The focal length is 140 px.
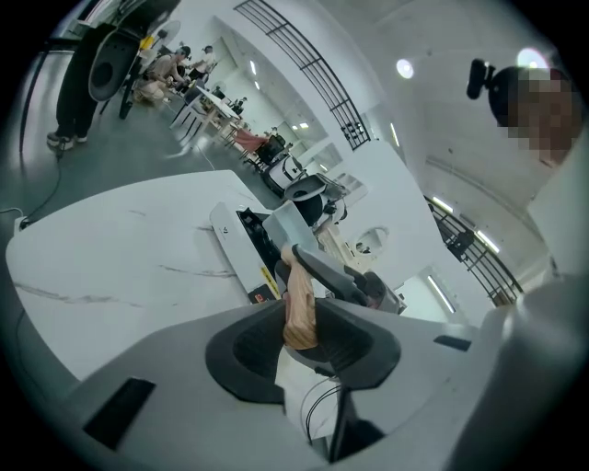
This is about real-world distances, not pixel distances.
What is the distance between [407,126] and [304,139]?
3787mm

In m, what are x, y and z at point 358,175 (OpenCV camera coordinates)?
(1.493, -1.437, 3.072)

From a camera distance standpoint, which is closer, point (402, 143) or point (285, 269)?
point (285, 269)

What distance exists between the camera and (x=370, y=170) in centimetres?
293.3

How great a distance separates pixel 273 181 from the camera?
335.7cm

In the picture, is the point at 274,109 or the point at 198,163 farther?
the point at 274,109

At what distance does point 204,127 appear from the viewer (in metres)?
1.514

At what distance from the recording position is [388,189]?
93.91 inches

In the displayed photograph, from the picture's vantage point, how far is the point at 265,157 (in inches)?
127.13

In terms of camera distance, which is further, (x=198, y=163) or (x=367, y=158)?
(x=367, y=158)

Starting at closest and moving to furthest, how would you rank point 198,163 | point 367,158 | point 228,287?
point 228,287 → point 198,163 → point 367,158

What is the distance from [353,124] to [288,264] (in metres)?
5.210

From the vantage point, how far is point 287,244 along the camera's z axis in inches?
7.10

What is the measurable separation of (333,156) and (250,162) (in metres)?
2.643

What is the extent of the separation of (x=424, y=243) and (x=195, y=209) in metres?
2.492

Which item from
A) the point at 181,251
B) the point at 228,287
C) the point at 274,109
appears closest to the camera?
the point at 181,251

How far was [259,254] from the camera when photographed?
0.268m

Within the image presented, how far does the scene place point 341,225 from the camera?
8.757ft

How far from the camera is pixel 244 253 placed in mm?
263

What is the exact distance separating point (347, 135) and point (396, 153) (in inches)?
67.57

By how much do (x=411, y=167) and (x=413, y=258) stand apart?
5.349 meters

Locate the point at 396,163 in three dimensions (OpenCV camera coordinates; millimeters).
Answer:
(2271, -1629, 2584)

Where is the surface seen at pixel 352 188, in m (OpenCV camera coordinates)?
(1.216, -1.005, 2.823)
